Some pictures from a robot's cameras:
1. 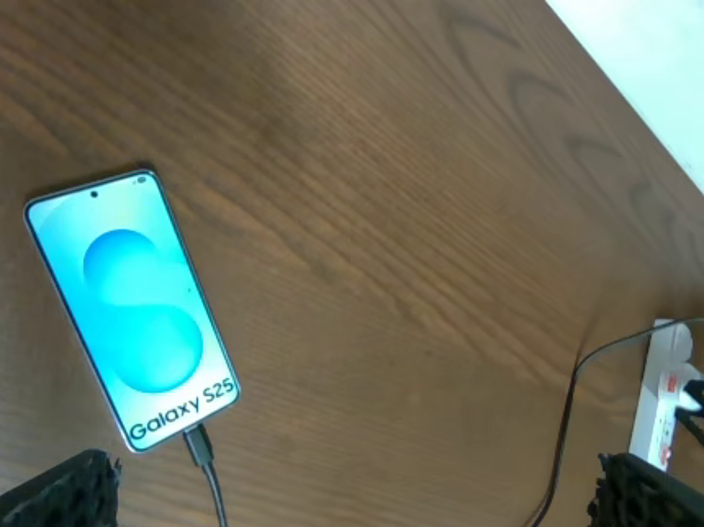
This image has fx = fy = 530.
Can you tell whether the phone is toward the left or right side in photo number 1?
left
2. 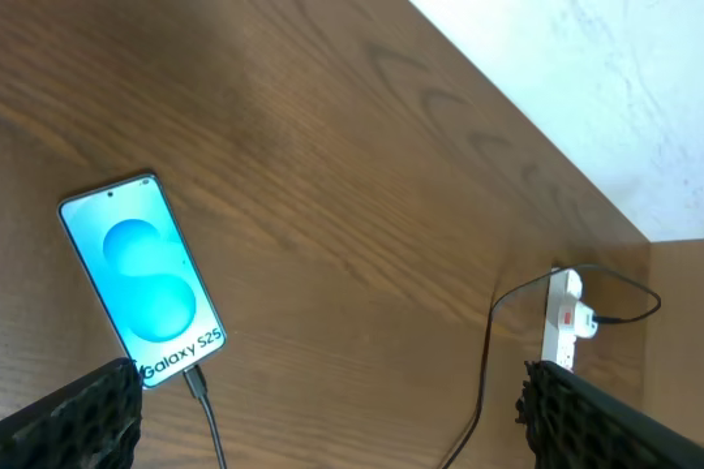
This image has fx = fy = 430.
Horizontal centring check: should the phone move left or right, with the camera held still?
right
